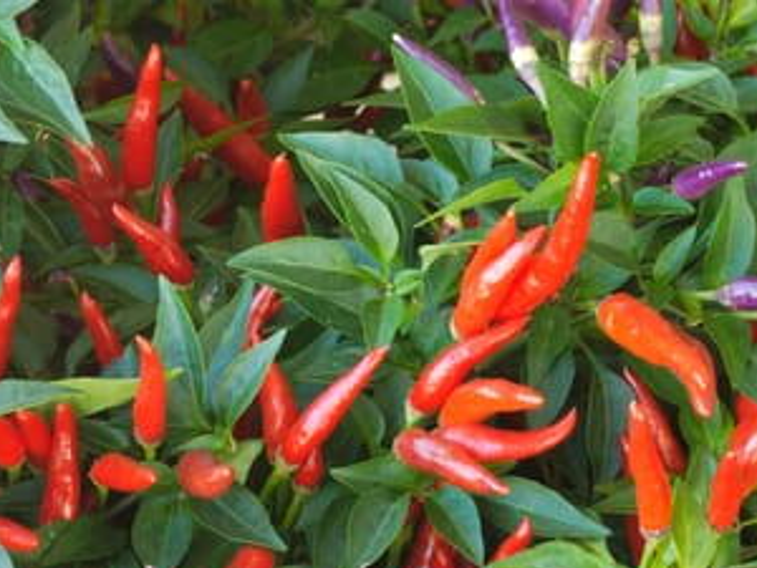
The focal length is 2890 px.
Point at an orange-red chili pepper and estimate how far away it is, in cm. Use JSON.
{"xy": [558, 243], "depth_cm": 69.9}
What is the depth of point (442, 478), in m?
0.726
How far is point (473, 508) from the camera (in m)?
0.722
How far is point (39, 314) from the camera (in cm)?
85.4
